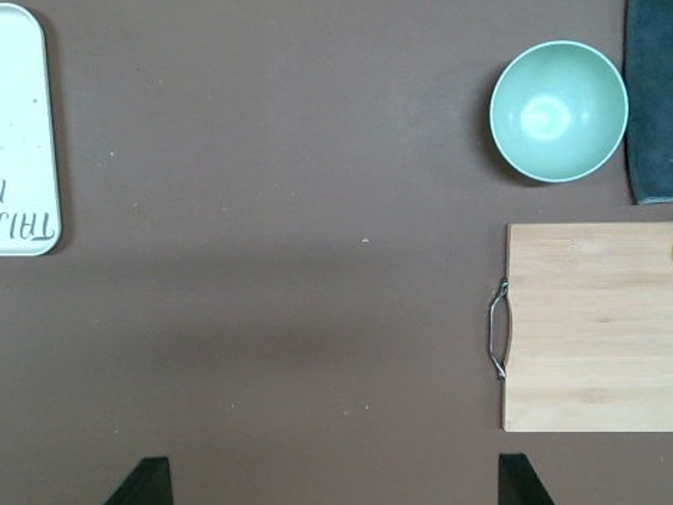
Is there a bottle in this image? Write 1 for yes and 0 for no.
0
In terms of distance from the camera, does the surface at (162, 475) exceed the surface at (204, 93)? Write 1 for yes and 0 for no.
0
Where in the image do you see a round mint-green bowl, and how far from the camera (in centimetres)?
(558, 111), 56.0 centimetres
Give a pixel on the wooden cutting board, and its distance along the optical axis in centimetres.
(601, 330), 58.9 centimetres
